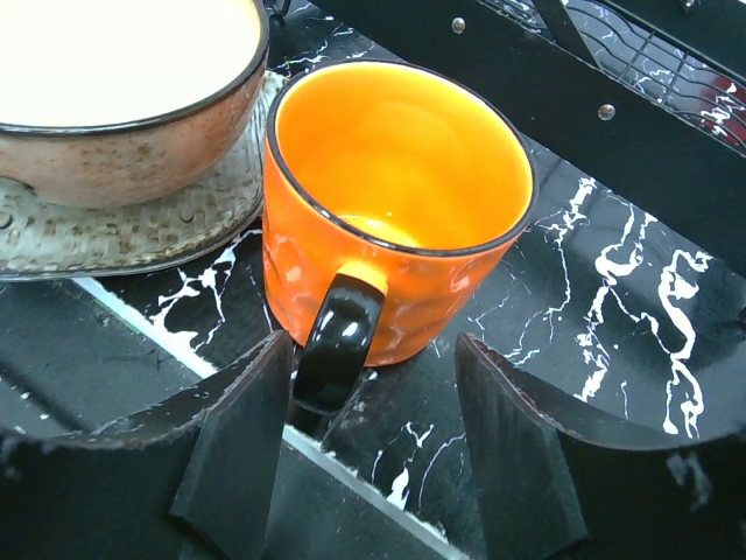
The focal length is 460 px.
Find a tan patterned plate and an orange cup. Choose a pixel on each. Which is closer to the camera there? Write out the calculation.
Tan patterned plate: at (50, 242), depth ≈ 17.7 cm
Orange cup: at (400, 187), depth ≈ 20.3 cm
Depths: 17.7 < 20.3
Closer: tan patterned plate
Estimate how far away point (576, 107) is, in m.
0.24
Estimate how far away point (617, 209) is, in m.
0.29
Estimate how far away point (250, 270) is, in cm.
20.2
